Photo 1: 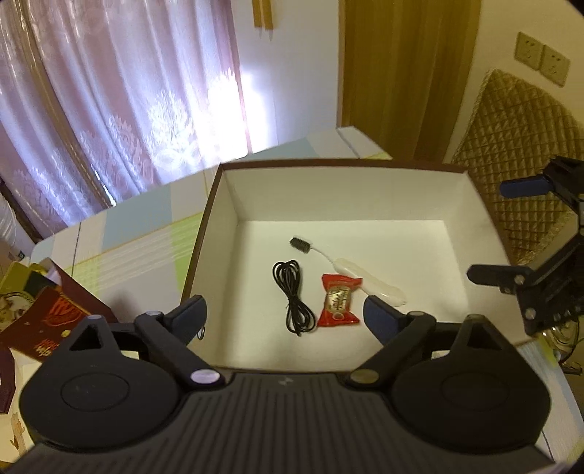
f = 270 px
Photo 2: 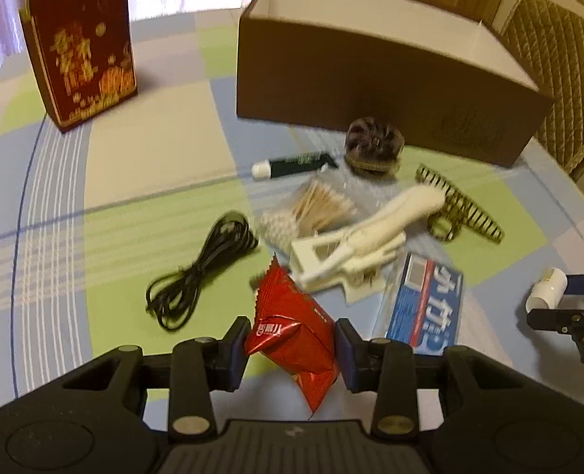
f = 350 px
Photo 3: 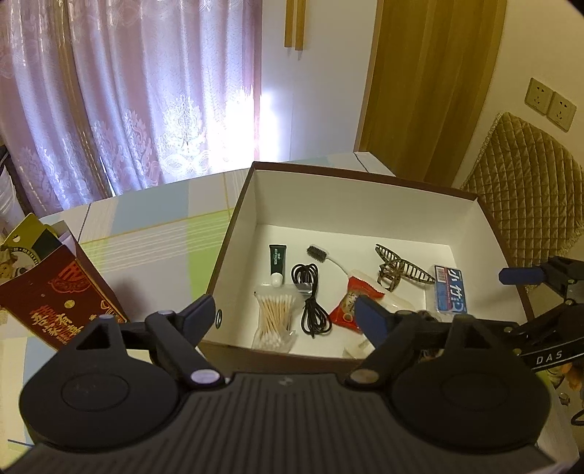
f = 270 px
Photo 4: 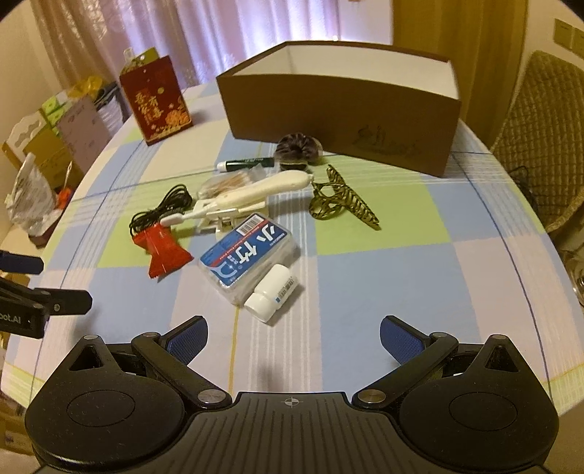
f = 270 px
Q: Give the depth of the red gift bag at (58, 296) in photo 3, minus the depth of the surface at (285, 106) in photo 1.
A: -0.69 m.
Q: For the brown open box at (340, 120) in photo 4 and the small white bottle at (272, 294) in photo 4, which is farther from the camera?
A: The brown open box.
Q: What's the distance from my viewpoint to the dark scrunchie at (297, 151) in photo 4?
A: 0.35 m.
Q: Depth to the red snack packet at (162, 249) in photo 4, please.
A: 0.28 m.
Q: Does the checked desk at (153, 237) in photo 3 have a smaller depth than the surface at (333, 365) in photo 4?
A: No.
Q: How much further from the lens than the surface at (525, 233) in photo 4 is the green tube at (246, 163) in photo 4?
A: 0.13 m.
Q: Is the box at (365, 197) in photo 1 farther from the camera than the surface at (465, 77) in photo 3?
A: No.
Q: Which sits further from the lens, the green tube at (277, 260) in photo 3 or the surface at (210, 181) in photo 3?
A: The surface at (210, 181) in photo 3.
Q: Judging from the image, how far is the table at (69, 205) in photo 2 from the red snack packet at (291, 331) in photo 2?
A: 0.26 m.
